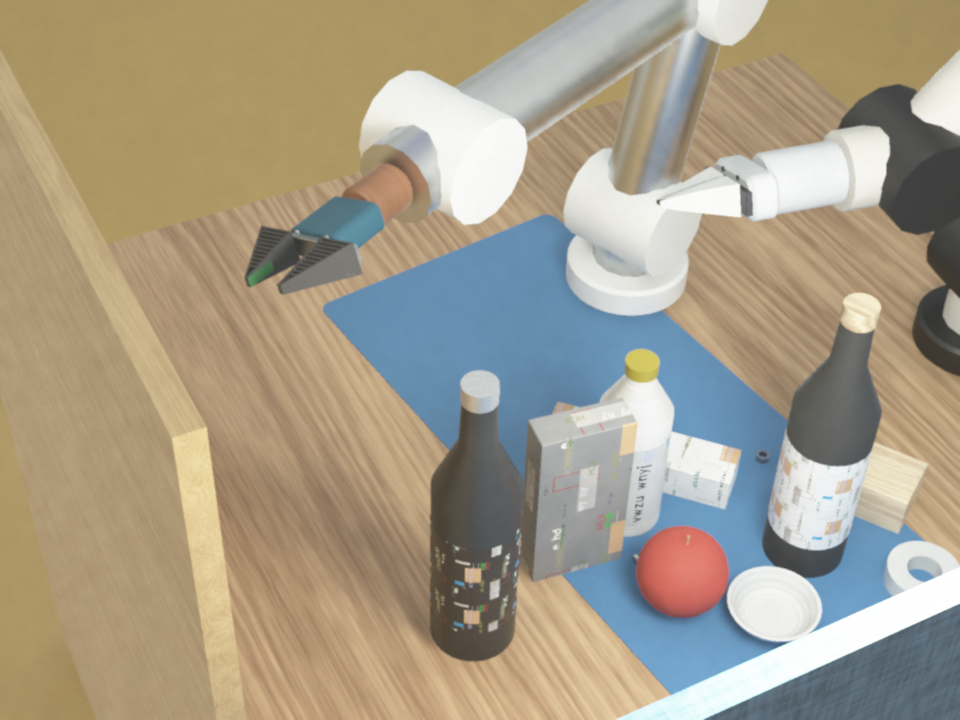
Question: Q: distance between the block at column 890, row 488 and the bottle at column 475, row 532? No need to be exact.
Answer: Around 0.4 m

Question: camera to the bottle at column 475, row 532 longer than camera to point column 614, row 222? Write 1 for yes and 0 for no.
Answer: 0

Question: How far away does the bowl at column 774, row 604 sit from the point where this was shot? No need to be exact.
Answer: Around 1.4 m

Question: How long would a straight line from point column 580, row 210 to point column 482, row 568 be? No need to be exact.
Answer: Around 0.5 m

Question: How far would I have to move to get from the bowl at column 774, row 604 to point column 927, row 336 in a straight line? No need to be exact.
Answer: Around 0.4 m

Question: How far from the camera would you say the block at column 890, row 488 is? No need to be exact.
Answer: Around 1.5 m

